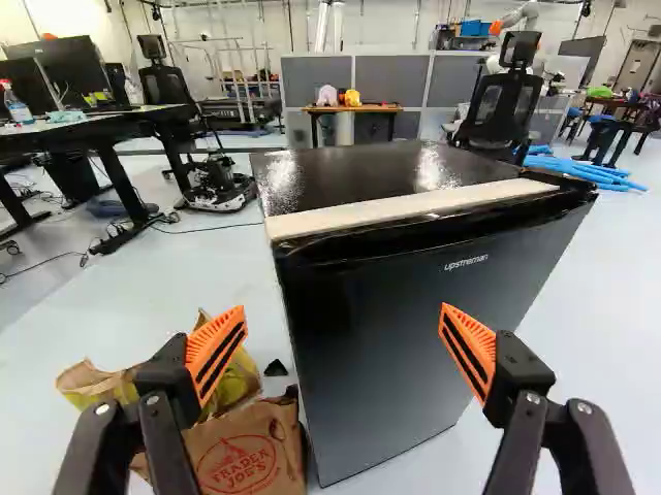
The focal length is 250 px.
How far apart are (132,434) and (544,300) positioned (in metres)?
1.588

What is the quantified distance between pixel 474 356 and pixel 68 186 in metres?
3.471

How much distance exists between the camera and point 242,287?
1.300 metres

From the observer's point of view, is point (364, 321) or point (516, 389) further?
point (364, 321)

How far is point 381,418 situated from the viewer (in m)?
0.503

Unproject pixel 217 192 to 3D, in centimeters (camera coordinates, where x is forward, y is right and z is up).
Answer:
(205.5, -102.9, 54.7)

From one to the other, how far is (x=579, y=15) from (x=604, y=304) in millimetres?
7715

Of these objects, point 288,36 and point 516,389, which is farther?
point 288,36

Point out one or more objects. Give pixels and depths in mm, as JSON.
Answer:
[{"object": "smooth door", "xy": [397, 344], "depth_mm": 359}, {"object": "bag", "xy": [250, 451], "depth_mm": 565}, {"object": "fridge", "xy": [356, 177], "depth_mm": 379}]

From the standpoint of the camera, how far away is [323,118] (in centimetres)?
281.1

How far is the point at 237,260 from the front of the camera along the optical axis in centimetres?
149.7

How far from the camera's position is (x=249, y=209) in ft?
6.791

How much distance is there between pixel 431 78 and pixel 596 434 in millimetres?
3400

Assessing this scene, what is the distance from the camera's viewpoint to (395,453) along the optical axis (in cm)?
69.3

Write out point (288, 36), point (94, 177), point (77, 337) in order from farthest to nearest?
point (288, 36) > point (94, 177) > point (77, 337)

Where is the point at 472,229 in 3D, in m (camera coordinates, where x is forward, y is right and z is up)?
(0.285, 0.152, 0.033)

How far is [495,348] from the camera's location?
0.126 metres

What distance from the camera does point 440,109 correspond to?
287.7 cm
